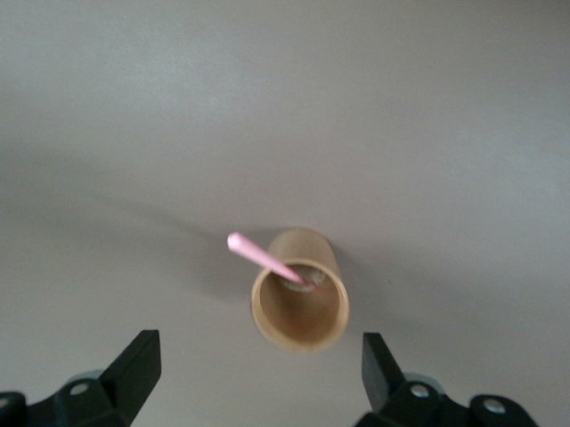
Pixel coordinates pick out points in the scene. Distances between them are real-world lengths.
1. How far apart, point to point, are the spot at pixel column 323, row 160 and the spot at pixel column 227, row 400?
33.2 cm.
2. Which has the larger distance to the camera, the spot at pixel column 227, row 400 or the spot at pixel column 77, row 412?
The spot at pixel column 227, row 400.
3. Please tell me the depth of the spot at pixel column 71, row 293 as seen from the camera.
42.7 cm.
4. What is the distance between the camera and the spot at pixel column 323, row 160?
38.5 cm.
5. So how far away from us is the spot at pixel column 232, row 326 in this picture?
42.7 cm.
